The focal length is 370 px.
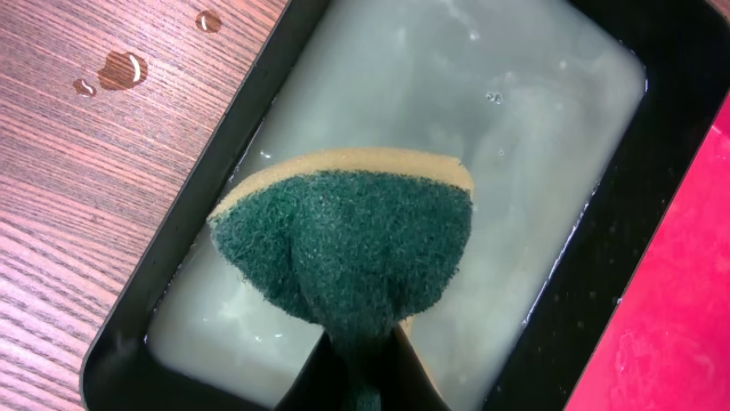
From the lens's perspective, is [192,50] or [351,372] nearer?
[351,372]

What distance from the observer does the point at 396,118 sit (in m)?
0.180

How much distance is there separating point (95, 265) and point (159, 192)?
4.1cm

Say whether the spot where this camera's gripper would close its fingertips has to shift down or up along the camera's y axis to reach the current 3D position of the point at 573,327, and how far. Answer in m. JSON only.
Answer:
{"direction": "down", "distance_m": 0.025}

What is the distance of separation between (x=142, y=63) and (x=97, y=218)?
70 millimetres

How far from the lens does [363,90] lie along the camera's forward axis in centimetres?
17.6

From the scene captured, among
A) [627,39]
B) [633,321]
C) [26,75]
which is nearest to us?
[26,75]

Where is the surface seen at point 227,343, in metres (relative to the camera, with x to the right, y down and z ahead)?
(-0.064, 0.063, 0.171)

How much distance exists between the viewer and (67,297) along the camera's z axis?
6.22 inches

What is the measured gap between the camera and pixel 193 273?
0.165 meters

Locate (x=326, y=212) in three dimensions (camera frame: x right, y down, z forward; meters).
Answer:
(-0.008, 0.001, 0.074)

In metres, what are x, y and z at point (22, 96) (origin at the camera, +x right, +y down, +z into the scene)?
(-0.140, -0.045, 0.149)

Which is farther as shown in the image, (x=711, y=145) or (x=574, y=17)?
(x=711, y=145)

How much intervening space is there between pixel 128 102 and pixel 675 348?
332 millimetres

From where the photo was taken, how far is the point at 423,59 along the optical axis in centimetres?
18.1

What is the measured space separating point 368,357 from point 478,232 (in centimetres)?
13.3

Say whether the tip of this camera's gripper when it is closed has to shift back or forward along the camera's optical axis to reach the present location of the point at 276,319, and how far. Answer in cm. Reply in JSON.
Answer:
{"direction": "forward", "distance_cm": 7.9}

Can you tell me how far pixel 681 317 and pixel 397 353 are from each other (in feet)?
0.816

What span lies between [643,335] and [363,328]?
0.760 ft

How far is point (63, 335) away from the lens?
159 mm

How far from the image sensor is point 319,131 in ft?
0.566

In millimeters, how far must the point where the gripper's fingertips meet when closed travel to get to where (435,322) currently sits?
108

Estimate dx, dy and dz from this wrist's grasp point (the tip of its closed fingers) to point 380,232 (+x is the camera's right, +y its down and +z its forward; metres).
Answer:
(0.004, -0.028, -0.020)

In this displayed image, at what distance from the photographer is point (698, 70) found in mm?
182

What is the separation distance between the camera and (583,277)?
0.187 m

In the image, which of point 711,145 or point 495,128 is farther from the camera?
point 711,145

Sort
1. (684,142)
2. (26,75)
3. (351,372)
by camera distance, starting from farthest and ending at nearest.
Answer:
(684,142), (26,75), (351,372)
